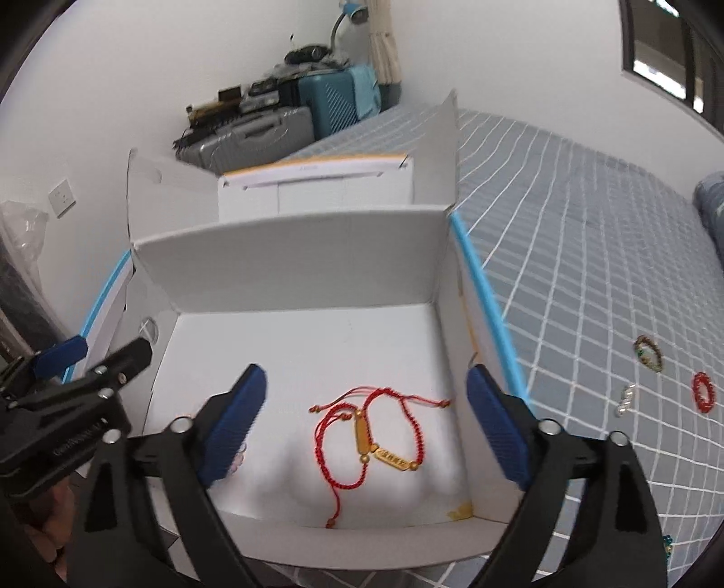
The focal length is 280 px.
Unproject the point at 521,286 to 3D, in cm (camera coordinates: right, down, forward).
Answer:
(19.6, -1.1, 32.3)

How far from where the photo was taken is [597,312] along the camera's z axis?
0.284 m

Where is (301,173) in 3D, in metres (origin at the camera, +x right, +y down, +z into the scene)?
(-0.114, -0.202, 0.423)

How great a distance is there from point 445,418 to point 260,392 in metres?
0.175

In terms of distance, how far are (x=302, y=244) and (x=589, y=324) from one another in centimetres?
34.9

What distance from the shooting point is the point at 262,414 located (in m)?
0.226

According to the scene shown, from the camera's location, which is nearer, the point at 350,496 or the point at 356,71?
the point at 350,496

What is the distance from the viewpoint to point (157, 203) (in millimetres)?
263

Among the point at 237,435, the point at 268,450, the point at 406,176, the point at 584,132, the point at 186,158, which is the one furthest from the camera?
the point at 584,132

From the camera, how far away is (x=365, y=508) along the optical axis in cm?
17.0

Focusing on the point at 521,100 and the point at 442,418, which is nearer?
the point at 442,418

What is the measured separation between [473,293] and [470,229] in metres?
0.284

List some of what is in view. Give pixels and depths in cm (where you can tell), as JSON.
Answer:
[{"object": "red bead bracelet", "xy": [703, 393]}, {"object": "dark bead ring", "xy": [648, 354]}, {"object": "grey checked bedspread", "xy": [588, 272], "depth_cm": 34.5}, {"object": "white cardboard box", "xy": [290, 267], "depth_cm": 25.9}]

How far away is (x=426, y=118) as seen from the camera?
2.947ft

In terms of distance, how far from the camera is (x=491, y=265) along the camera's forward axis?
0.353 metres

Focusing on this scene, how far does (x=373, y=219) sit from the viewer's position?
0.225 m

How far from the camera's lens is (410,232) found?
9.24 inches

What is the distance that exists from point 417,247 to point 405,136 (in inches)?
28.89
